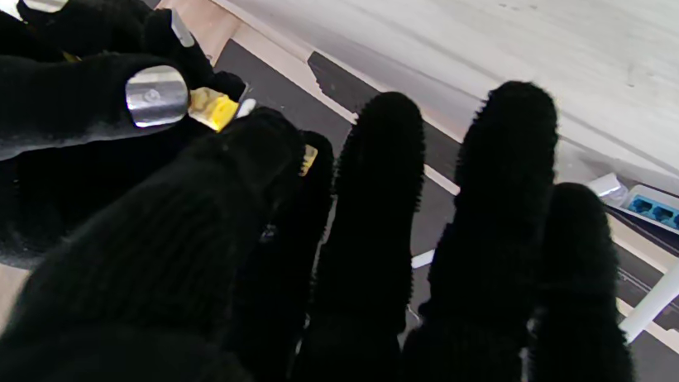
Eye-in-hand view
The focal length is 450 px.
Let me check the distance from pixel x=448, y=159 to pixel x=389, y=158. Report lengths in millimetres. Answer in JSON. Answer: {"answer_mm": 516}
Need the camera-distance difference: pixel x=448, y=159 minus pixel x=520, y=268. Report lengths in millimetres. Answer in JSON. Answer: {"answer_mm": 505}
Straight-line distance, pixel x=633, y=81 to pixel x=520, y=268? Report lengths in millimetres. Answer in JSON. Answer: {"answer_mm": 157}
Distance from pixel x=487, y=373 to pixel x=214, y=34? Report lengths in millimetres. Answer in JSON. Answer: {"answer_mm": 789}
